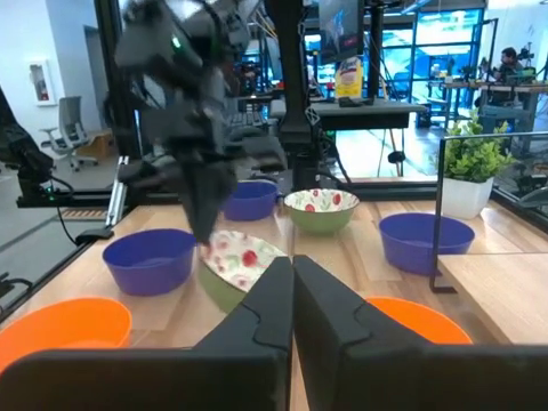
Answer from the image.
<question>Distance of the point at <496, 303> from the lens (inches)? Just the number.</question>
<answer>13.6</answer>
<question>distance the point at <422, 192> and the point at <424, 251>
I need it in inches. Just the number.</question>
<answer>12.7</answer>
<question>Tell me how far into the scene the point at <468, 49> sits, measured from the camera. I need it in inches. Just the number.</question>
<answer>152.8</answer>
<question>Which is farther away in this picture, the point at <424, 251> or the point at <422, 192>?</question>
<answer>point at <422, 192></answer>
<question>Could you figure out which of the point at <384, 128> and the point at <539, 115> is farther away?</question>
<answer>point at <539, 115></answer>
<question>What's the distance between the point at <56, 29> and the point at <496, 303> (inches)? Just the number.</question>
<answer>194.2</answer>
